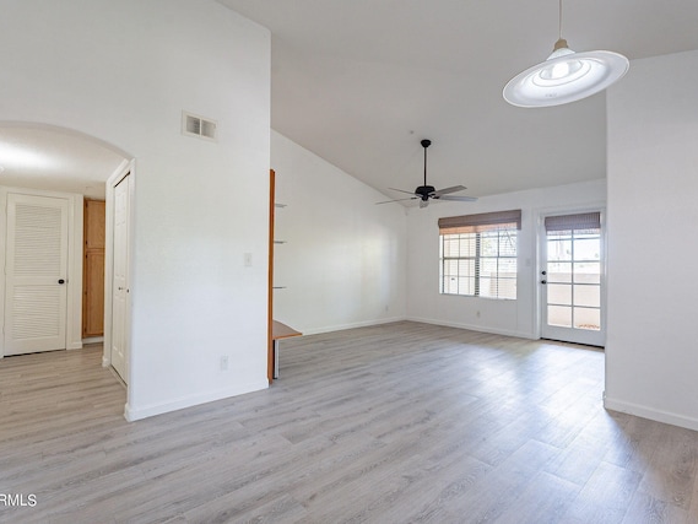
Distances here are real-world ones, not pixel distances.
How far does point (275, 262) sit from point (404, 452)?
3.98m

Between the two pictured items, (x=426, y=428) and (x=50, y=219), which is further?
(x=50, y=219)

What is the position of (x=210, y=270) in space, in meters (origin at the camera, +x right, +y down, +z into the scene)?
(-1.22, 0.08, 3.01)

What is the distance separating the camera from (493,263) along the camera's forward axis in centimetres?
656

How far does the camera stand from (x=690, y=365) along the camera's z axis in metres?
2.72

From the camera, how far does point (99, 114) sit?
249cm

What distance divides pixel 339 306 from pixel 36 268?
14.9 ft

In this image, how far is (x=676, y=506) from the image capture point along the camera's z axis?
182cm

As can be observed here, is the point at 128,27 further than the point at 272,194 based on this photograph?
No

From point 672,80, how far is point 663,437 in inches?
107

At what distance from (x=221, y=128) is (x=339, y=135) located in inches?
106

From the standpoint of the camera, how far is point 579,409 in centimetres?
301

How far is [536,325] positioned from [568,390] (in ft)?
8.78

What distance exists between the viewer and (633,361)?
2963mm

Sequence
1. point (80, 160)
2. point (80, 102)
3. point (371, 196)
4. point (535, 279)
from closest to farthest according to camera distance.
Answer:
point (80, 102), point (80, 160), point (535, 279), point (371, 196)

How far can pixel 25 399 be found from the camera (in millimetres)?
2969

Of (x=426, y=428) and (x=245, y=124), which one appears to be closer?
(x=426, y=428)

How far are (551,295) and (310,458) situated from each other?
5254 millimetres

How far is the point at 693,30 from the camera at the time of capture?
2493 millimetres

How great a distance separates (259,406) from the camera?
2925 mm

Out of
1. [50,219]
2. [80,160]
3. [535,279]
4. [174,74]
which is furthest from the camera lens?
[535,279]

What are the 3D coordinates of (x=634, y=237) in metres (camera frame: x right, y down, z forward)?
(2.39, -0.20, 2.95)

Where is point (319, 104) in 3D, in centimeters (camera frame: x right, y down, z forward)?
(-41, -213, 469)
